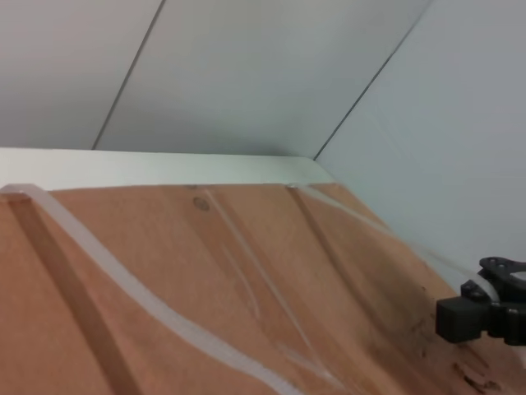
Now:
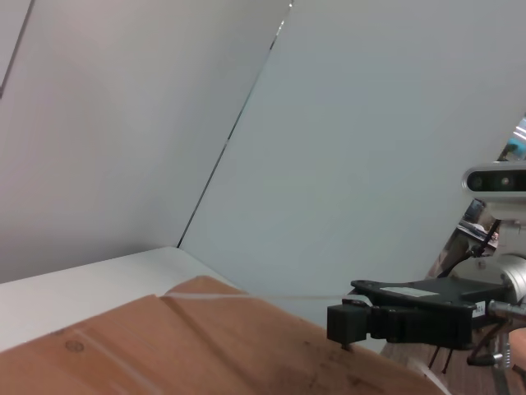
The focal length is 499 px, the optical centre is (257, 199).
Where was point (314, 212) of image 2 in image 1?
[474, 147]
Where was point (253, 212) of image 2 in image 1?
[402, 136]
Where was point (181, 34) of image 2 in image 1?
out of view
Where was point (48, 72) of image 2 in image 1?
out of view
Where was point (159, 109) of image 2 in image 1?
[329, 3]
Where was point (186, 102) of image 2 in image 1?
out of view
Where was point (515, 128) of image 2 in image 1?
out of view
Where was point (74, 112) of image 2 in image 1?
out of view
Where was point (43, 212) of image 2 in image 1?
[199, 92]
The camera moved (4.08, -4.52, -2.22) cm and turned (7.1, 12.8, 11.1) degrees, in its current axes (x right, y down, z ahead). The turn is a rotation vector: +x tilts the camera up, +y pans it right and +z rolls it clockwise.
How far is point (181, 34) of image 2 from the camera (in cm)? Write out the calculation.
Same point in image 1: out of view, so can't triangulate
Estimated depth: about 67.5 cm
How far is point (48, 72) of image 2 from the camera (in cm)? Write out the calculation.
Same point in image 1: out of view, so can't triangulate
Estimated depth: about 55.5 cm
